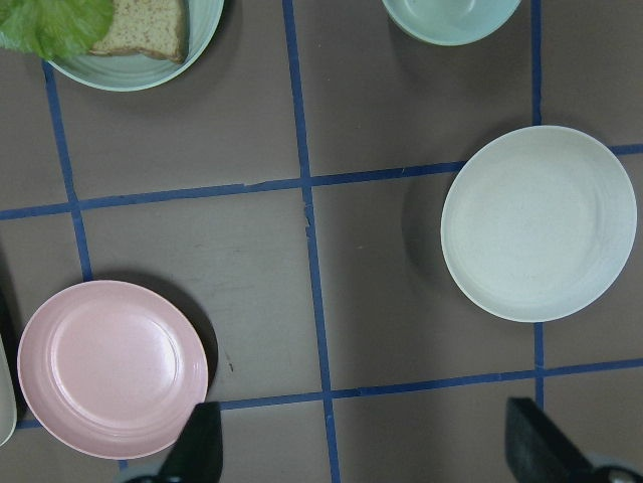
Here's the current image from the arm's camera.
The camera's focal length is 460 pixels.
### How far should I advance the hand so its fingertips are level with the pink plate near [114, 367]?
[1] 9.3 centimeters
[2] 35.2 centimeters
[3] 18.1 centimeters
[4] 68.4 centimeters
[2]

### Teleop check: in the wrist view, should I jog up or down to line up with the white plate near [538, 224], and how far?
[1] 4.1 centimeters up
[2] 4.1 centimeters down
[1]

### What advance is still needed to bring the fingertips level with the white plate near [538, 224]?
[1] 104.8 centimeters
[2] 33.7 centimeters
[3] 71.8 centimeters
[4] 49.2 centimeters
[2]

### What is the lateral distance, with direction, from the gripper tips to the pink plate near [114, 367]?
[1] 24.9 centimeters to the left
[2] 24.9 centimeters to the right
[1]

